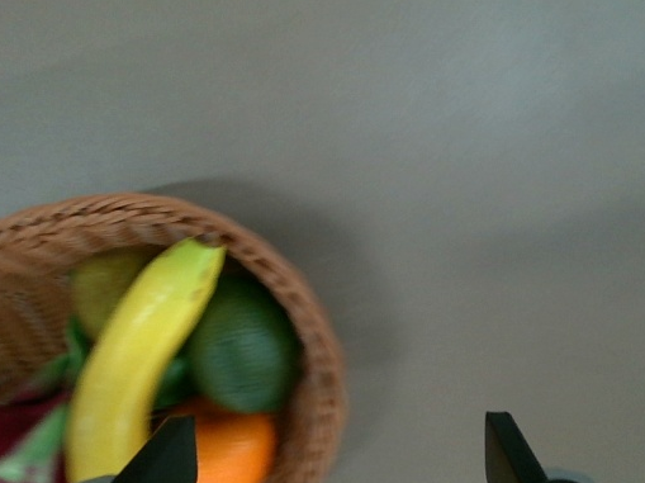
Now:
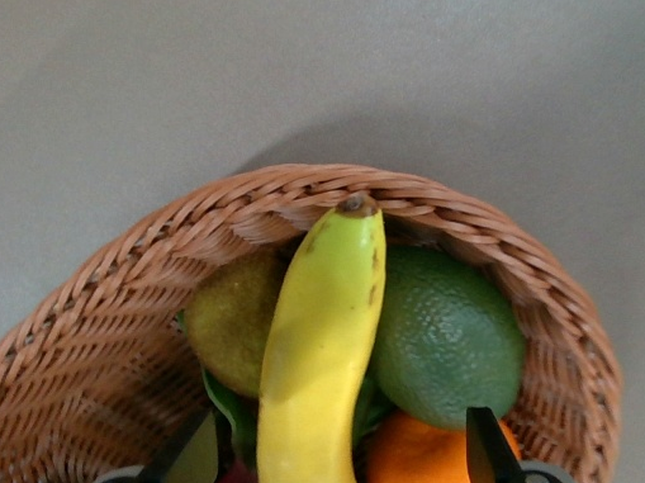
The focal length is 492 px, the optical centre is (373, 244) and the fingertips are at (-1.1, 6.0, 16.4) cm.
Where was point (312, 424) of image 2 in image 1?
[125, 364]
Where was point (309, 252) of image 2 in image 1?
[166, 256]
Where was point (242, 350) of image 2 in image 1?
[104, 307]
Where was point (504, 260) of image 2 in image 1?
[292, 306]
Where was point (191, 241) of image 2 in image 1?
[98, 223]
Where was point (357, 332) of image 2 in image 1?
[176, 315]
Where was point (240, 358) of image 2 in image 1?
[100, 312]
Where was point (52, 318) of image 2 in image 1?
out of view
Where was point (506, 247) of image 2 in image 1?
[297, 298]
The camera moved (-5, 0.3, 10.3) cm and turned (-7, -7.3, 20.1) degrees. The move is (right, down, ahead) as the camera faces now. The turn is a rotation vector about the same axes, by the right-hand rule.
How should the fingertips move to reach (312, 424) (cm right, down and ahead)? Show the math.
In image 1: (125, 364)
Lens distortion: small
With the camera's turn undone = (125, 364) rotated by (7, 7.3, -20.1) degrees = (245, 360)
Shift in x = 245 - 312 = -67 px
Pixels from centre = 245 - 373 = -128 px
Depth = (focal length * move right - pixels from centre * move ahead) / shift = (492 * (-5) - (-128) * 10.3) / (-67) = (-2460 - (-1318.4)) / (-67) = -1141.6 / (-67) = 17.0 cm
Right of the camera = (x - centre x) * depth / focal length = (312 - 373) * 17.0 / 492 = -2.1 cm
Down from the camera = (y - centre y) * depth / focal length = (424 - 244) * 17.0 / 492 = 6.2 cm
Offset = (right, down, depth) - fingertips = (-2.1, 6.2, 17.0) - (-1.1, 6.0, 16.4) = (-1.0, 0.2, 0.6) cm
Between the fingers? maybe
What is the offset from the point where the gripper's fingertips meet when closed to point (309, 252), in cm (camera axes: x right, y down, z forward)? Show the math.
In image 1: (166, 256)
Lens distortion: small
With the camera's turn undone = (166, 256) rotated by (7, 7.3, -20.1) degrees = (241, 254)
Shift in x = 241 - 309 = -68 px
Pixels from centre = 241 - 373 = -132 px
Depth = (focal length * move right - pixels from centre * move ahead) / shift = (492 * (-5) - (-132) * 10.3) / (-68) = (-2460 - (-1359.6)) / (-68) = -1100.4 / (-68) = 16.2 cm
Right of the camera = (x - centre x) * depth / focal length = (309 - 373) * 16.2 / 492 = -2.1 cm
Down from the camera = (y - centre y) * depth / focal length = (252 - 244) * 16.2 / 492 = 0.3 cm
Offset = (right, down, depth) - fingertips = (-2.1, 0.3, 16.2) - (-1.1, 6.0, 16.4) = (-1.0, -5.7, -0.2) cm
Between the fingers? no
